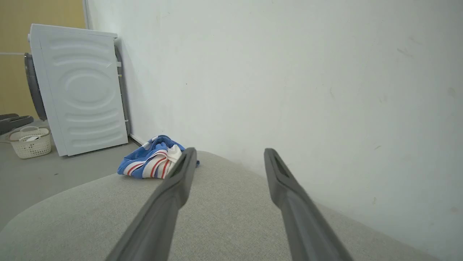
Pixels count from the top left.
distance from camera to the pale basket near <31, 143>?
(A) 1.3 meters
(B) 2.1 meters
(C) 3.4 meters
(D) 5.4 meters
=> A
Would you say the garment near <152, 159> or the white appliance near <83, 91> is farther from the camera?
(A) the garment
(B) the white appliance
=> B
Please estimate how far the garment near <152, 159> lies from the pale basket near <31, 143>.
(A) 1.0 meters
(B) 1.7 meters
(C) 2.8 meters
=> B
